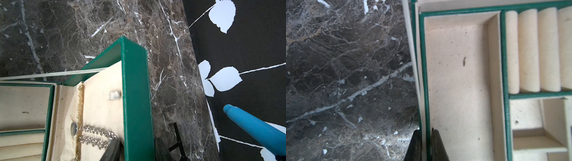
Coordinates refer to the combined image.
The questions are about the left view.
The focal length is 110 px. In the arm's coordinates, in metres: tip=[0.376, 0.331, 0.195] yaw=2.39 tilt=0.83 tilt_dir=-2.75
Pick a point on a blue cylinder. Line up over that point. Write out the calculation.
Blue cylinder: at (257, 130)
Going straight down, the gripper lands at: (136, 142)
Gap right in the picture ≈ 0.224 m
Gap up in the picture ≈ -0.001 m
Picture right, in the arm's axes = (cos(yaw), sin(yaw)) = (cos(2.39), sin(2.39)) = (-0.731, 0.683)
Picture up, in the arm's axes = (-sin(yaw), cos(yaw)) = (-0.683, -0.731)
Move = gap right × picture right + gap up × picture up = 0.224 × (-0.731, 0.683) + (-0.001) × (-0.683, -0.731) = (-0.163, 0.154) m
Goal = tip + move = (0.376, 0.331) + (-0.163, 0.154) = (0.213, 0.485) m
Distance to move = √((-0.163)² + 0.154²) = 0.224 m
Lined up before moving (within 0.02 m)? 0.224 ≥ 0.02, so no
